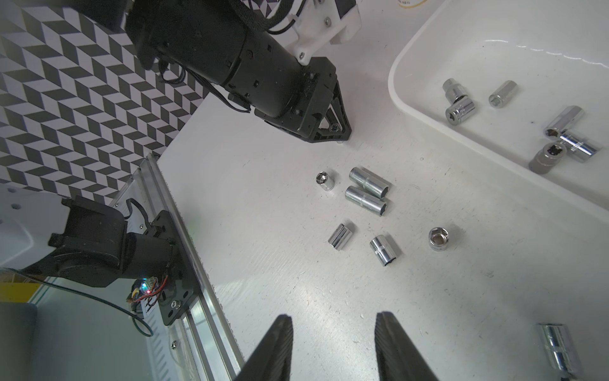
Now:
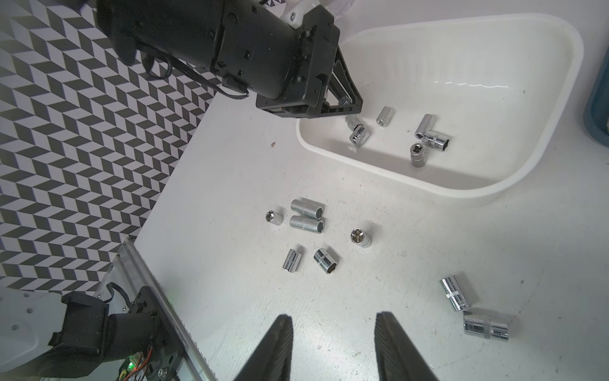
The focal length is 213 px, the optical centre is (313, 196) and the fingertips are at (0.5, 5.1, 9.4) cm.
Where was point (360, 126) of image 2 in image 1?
[466, 99]
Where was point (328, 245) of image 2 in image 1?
[388, 232]
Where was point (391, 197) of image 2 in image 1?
[486, 200]
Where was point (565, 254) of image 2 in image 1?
out of view
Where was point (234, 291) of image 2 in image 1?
[262, 247]
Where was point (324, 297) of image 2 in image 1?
[371, 289]
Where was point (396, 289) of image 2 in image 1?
[470, 312]
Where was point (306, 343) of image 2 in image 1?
[340, 331]
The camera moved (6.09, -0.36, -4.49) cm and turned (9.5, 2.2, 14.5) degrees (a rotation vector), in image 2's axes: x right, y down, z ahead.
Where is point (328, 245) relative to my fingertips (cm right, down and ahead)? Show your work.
Same point in image 1: (388, 232)
Lens distortion: small
Corrected for the turn = (388, 232) rotated by (-9.5, -2.2, -14.5) degrees = (393, 249)
Parallax in x = 393 - 328 = 65 px
Pixels from centre = 393 - 313 = 80 px
Depth = (focal length * move right - pixels from centre * move ahead) / parallax = (213 * 6.09 - 80 * (-4.49)) / 65 = (1297.17 - (-359.2)) / 65 = 1656.37 / 65 = 25.5 cm
Right of the camera ~ 1.8 cm
Down from the camera ~ 5.4 cm
From the fingertips = (right, down, depth) - fingertips = (1.8, 5.4, 25.5) - (0.5, 5.1, 9.4) = (1.3, 0.3, 16.1) cm
Between the fingers? no
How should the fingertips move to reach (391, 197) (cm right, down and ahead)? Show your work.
Same point in image 1: (486, 200)
Lens distortion: small
Corrected for the turn = (486, 200) rotated by (-9.5, -2.2, -14.5) degrees = (473, 193)
Parallax in x = 473 - 391 = 82 px
Pixels from centre = 473 - 313 = 160 px
Depth = (focal length * move right - pixels from centre * move ahead) / parallax = (213 * 6.09 - 160 * (-4.49)) / 82 = (1297.17 - (-718.4)) / 82 = 2015.57 / 82 = 24.6 cm
Right of the camera = (x - centre x) * depth / focal length = (391 - 313) * 24.6 / 213 = 9.0 cm
Down from the camera = (y - centre y) * depth / focal length = (197 - 196) * 24.6 / 213 = 0.1 cm
From the fingertips = (right, down, depth) - fingertips = (9.0, 0.1, 24.6) - (0.5, 5.1, 9.4) = (8.5, -5.0, 15.2) cm
Between the fingers? no
